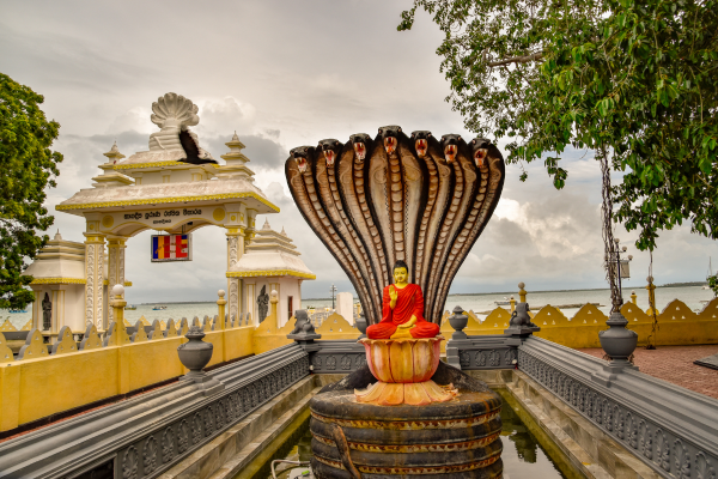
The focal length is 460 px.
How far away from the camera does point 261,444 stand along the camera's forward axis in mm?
5523

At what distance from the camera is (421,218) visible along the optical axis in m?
5.11

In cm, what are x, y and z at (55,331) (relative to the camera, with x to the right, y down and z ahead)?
(-1153, 348, 1761)

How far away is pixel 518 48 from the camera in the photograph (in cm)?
1055

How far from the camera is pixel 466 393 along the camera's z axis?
176 inches

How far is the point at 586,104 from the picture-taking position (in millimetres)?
5297

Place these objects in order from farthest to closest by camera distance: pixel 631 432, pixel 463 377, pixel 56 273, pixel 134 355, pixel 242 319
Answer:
pixel 56 273
pixel 242 319
pixel 134 355
pixel 463 377
pixel 631 432

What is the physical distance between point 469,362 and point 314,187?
19.9 feet

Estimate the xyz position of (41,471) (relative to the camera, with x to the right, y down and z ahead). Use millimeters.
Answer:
(-1842, 1342, 2686)

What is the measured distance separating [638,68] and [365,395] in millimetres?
4471

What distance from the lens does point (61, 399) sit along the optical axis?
293 inches

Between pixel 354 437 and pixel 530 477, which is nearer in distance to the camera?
pixel 354 437

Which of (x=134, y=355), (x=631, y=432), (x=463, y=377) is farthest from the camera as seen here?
(x=134, y=355)

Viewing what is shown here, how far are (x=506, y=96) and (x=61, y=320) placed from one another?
1838 cm

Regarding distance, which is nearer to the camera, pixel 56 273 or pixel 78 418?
pixel 78 418

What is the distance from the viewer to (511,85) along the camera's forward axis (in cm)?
1088

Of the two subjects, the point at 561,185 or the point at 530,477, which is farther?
the point at 561,185

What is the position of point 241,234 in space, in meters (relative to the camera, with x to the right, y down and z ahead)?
(-4.45, -0.20, 17.48)

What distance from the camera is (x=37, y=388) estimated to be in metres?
7.00

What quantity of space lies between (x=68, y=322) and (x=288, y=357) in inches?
595

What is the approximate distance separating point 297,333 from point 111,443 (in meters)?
6.24

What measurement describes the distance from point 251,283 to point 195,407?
13337mm

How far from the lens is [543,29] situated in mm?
9297
